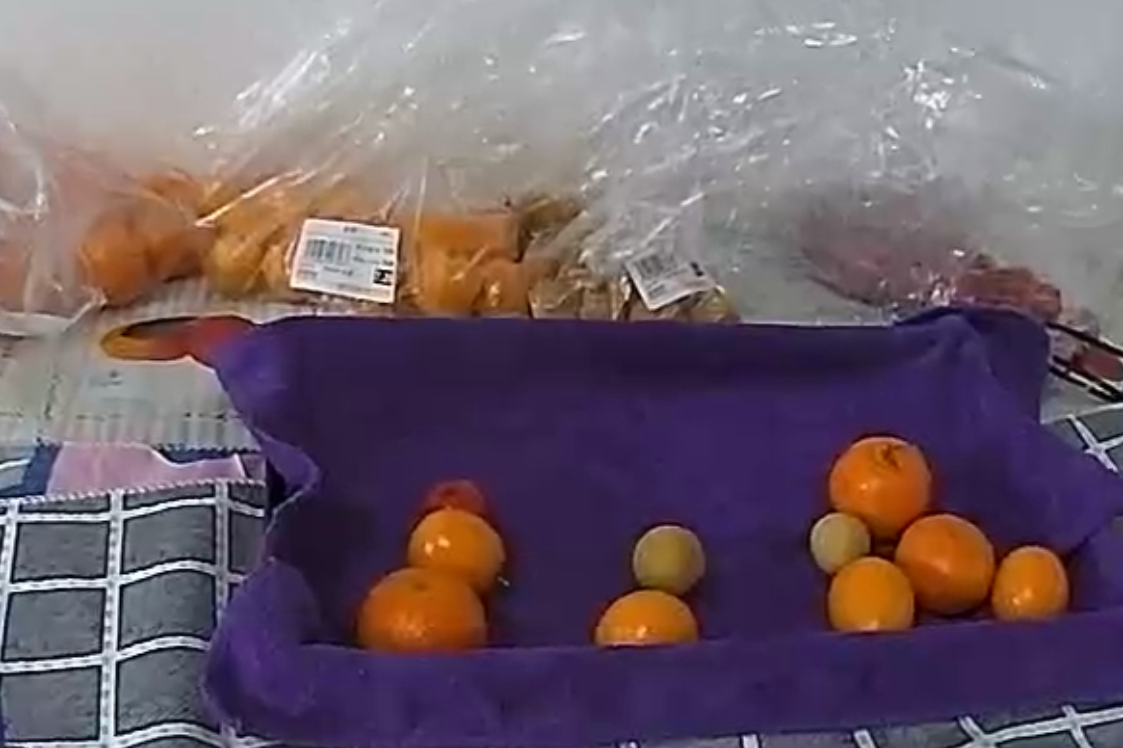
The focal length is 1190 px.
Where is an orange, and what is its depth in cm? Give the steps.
Location: (418, 612)
Opposite edges: (359, 609), (484, 609)
Span in the image = 484 - 359 = 125 px
True span: about 4.0 cm
Depth = focal length * true span / span in the image = 1190 * 4.0 / 125 = 38.1 cm
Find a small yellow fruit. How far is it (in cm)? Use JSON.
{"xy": [665, 560], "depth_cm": 42.3}
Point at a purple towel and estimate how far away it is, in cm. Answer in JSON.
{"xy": [590, 428], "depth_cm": 51.8}
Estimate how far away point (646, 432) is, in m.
0.519
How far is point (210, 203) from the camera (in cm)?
58.0
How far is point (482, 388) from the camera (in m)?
0.519
